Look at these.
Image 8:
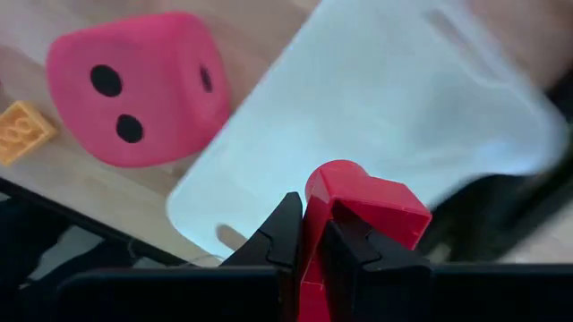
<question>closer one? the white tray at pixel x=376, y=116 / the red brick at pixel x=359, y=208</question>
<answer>The red brick is nearer.</answer>
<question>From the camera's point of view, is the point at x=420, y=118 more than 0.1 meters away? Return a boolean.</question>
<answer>true</answer>
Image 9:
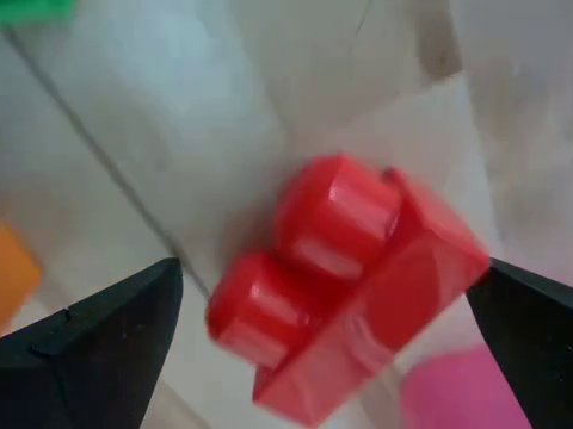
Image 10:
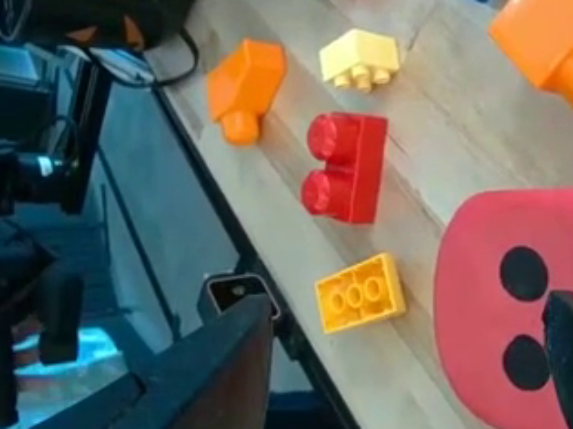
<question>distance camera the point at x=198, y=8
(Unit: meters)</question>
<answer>The camera is 0.543 meters from the point at x=198, y=8.</answer>
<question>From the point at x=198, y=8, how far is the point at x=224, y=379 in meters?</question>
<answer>Approximately 0.511 meters.</answer>
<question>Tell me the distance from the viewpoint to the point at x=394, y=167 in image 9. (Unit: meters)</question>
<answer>That's 0.102 meters.</answer>
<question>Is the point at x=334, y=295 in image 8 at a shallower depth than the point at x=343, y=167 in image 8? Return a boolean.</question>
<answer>true</answer>
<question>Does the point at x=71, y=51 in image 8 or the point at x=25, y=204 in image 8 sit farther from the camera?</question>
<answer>The farther one is the point at x=25, y=204 in image 8.</answer>
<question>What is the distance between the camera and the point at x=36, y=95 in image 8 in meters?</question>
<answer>About 0.249 meters.</answer>
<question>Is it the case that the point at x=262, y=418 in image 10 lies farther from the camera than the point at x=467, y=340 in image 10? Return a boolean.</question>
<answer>false</answer>
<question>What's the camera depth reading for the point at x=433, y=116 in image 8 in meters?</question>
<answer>About 0.171 meters.</answer>
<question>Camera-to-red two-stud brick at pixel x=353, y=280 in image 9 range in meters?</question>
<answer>I'd say 0.084 meters.</answer>
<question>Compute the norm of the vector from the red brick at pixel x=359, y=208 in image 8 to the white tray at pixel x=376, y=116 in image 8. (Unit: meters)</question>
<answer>Straight line: 0.104 meters.</answer>
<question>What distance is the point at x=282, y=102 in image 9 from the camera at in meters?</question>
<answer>Estimated at 0.092 meters.</answer>
